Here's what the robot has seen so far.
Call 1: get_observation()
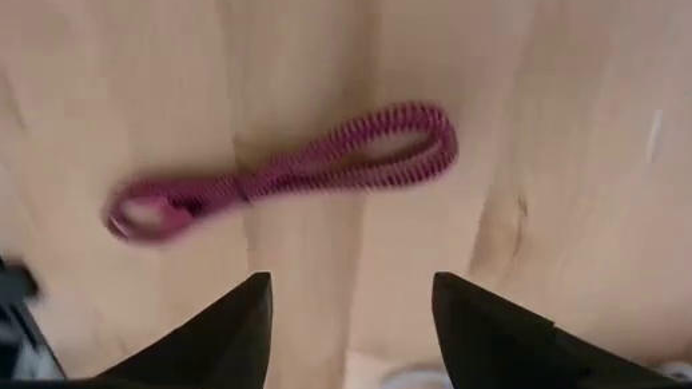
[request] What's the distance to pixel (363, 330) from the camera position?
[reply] Around 7.9 inches
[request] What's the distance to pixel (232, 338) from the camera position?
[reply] Around 2.6 inches
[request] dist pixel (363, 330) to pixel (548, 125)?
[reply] Around 4.7 inches
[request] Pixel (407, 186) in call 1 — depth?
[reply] Around 6.1 inches
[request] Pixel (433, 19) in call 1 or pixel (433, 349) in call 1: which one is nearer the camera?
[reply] Pixel (433, 19) in call 1
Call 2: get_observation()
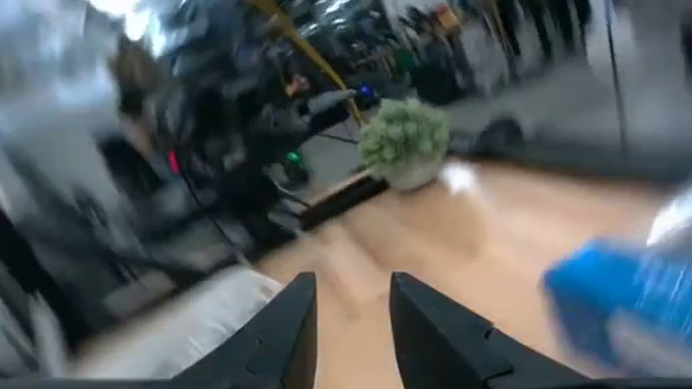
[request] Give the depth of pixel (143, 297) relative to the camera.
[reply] Around 30.4 inches
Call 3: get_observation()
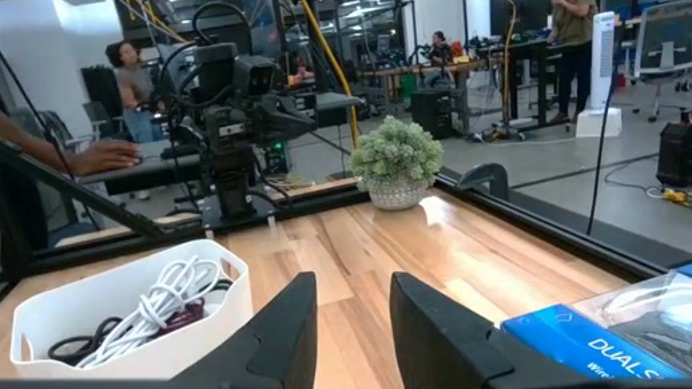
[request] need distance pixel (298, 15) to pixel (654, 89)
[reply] Around 191.1 inches
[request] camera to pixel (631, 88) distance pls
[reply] Around 187.5 inches
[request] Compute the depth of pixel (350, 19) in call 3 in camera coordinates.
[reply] Around 187.3 inches
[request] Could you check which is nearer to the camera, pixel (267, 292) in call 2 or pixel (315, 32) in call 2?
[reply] Pixel (267, 292) in call 2
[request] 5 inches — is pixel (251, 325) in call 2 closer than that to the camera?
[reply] Yes
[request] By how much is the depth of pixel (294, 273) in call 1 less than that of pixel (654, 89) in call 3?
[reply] 177.2 inches
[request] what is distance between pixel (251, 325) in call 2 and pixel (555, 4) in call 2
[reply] Around 202.9 inches
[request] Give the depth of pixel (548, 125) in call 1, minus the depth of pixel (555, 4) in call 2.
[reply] -168.3 inches
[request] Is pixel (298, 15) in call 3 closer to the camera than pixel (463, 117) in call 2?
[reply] Yes
